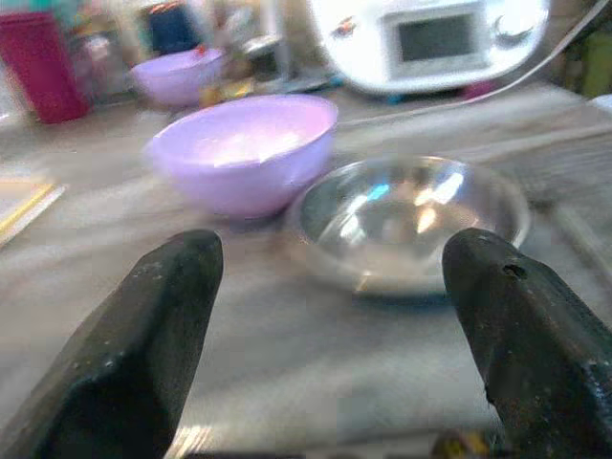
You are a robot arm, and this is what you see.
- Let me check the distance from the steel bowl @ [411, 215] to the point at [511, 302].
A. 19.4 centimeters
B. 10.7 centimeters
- A.
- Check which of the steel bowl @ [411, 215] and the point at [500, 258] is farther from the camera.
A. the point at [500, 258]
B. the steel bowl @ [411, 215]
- B.
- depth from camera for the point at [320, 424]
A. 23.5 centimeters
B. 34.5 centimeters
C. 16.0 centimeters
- C.
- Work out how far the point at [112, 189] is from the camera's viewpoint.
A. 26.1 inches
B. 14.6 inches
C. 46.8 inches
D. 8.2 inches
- B.
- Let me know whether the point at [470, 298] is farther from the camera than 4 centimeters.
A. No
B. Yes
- B.
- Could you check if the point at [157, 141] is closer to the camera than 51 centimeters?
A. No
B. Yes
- B.
